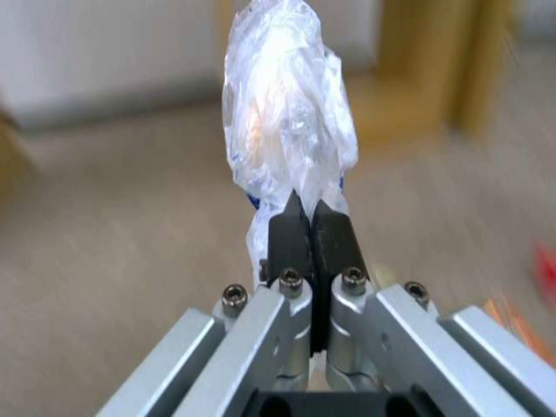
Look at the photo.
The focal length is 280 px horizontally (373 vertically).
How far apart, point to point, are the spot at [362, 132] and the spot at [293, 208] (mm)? about 594 millimetres
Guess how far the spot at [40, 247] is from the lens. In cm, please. about 55.0 centimetres
